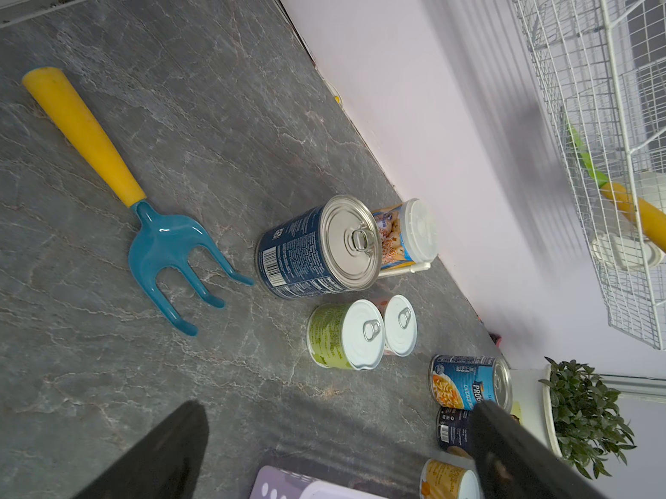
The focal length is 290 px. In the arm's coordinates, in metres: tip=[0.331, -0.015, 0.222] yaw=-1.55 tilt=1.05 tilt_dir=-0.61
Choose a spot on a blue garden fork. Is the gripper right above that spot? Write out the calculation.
Blue garden fork: pixel (169, 236)
Spot straight below the gripper: (150, 376)
Error right in the image ~ -0.007 m (measured parallel to the ground, though from here the point appears right of the landing spot)
Error up in the image ~ 0.108 m
Image right, in the arm's axes = (cos(yaw), sin(yaw)) = (cos(-1.55), sin(-1.55)) = (0.021, -1.000)
Image up, in the arm's axes = (-sin(yaw), cos(yaw)) = (1.000, 0.021)
Move = error right * image right + error up * image up = -0.007 * (0.021, -1.000) + 0.108 * (1.000, 0.021) = (0.108, 0.009) m
Goal = tip + move = (0.331, -0.015) + (0.108, 0.009) = (0.439, -0.006) m
Distance to move = sqrt(0.108**2 + 0.009**2) = 0.108 m
Lined up (within 0.02 m)? 0.108 >= 0.02, so no
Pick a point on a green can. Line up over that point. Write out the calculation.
Green can: pixel (345, 328)
Spot straight below the gripper: (150, 376)
Error right in the image ~ 0.163 m
Error up in the image ~ 0.040 m
Image right, in the arm's axes = (cos(yaw), sin(yaw)) = (cos(-1.55), sin(-1.55)) = (0.021, -1.000)
Image up, in the arm's axes = (-sin(yaw), cos(yaw)) = (1.000, 0.021)
Move = error right * image right + error up * image up = 0.163 * (0.021, -1.000) + 0.040 * (1.000, 0.021) = (0.043, -0.162) m
Goal = tip + move = (0.331, -0.015) + (0.043, -0.162) = (0.374, -0.177) m
Distance to move = sqrt(0.043**2 + (-0.162)**2) = 0.168 m
Lined up before the move (within 0.02 m)? 0.168 >= 0.02, so no
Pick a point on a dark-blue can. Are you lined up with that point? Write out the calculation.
Dark-blue can: pixel (319, 253)
Spot straight below the gripper: (150, 376)
Error right in the image ~ 0.083 m
Error up in the image ~ 0.091 m
Image right, in the arm's axes = (cos(yaw), sin(yaw)) = (cos(-1.55), sin(-1.55)) = (0.021, -1.000)
Image up, in the arm's axes = (-sin(yaw), cos(yaw)) = (1.000, 0.021)
Move = error right * image right + error up * image up = 0.083 * (0.021, -1.000) + 0.091 * (1.000, 0.021) = (0.093, -0.081) m
Goal = tip + move = (0.331, -0.015) + (0.093, -0.081) = (0.424, -0.096) m
Distance to move = sqrt(0.093**2 + (-0.081)**2) = 0.123 m
Lined up (within 0.02 m)? 0.123 >= 0.02, so no
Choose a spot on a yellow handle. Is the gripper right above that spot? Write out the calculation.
Yellow handle: pixel (46, 82)
Spot straight below the gripper: (150, 376)
Error right in the image ~ -0.102 m
Error up in the image ~ 0.187 m
Image right, in the arm's axes = (cos(yaw), sin(yaw)) = (cos(-1.55), sin(-1.55)) = (0.021, -1.000)
Image up, in the arm's axes = (-sin(yaw), cos(yaw)) = (1.000, 0.021)
Move = error right * image right + error up * image up = -0.102 * (0.021, -1.000) + 0.187 * (1.000, 0.021) = (0.185, 0.106) m
Goal = tip + move = (0.331, -0.015) + (0.185, 0.106) = (0.516, 0.091) m
Distance to move = sqrt(0.185**2 + 0.106**2) = 0.213 m
Lined up (within 0.02 m)? 0.213 >= 0.02, so no
